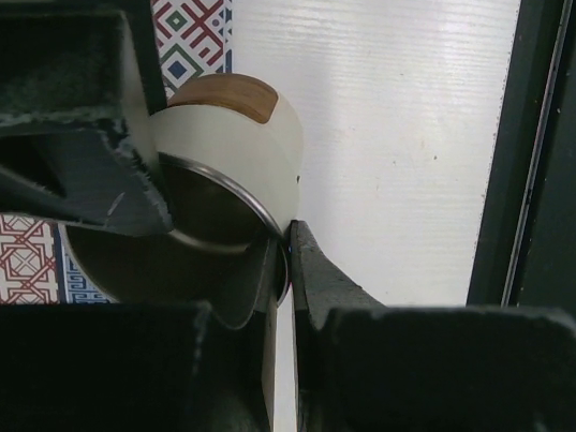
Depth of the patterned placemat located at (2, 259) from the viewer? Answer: Approximately 31.6 cm.
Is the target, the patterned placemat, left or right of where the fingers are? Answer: Pretty sure it's left.
